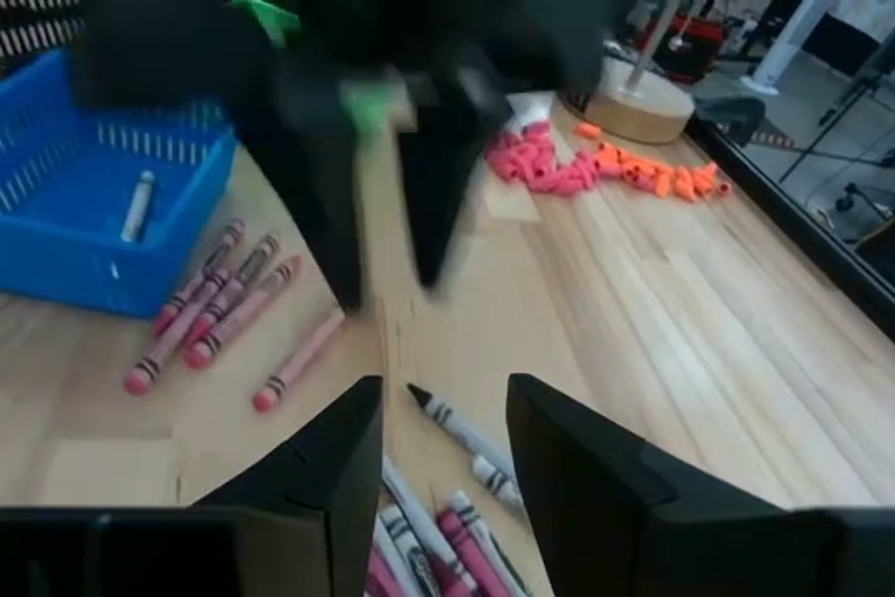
Lining the jaws up with the blue basket located at [9, 188] requires a translation of 8.3 in left and 0.6 in up.
The camera depth at the grey crayon located at [440, 412] is 9.8 in.
Relative to the gripper, the pink crayon located at [232, 234] is on the left.
To aim directly at the grey crayon located at [440, 412], the end effector must shift, in its own camera frame, down.
Moving straight along its axis, the tool tip reaches the level of the pink crayon located at [232, 234] after 7.8 in.
Along the tool axis, the blue basket located at [9, 188] sits beyond the tool tip by 7.0 in.
